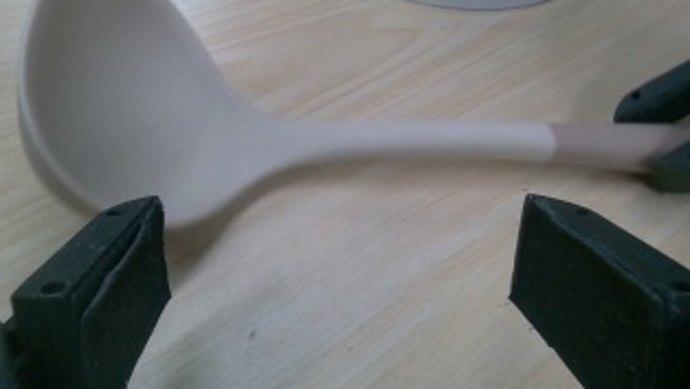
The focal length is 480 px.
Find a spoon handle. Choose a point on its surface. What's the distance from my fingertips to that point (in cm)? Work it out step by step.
Where the fingertips would meet: at (335, 225), depth ≈ 11.4 cm
Spoon handle: at (603, 146), depth ≈ 17.2 cm
Ahead = object depth − fingertip depth = 17.2 − 11.4 = 5.8 cm
Right of the fingertips ≈ 10.2 cm
Down from the fingertips ≈ -2.5 cm
Distance = √(ahead² + right² + down²) = √(5.8² + 10.2² + (-2.5)²) = 12.0 cm
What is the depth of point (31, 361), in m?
0.065
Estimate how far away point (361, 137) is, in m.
0.173
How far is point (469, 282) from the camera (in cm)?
15.4
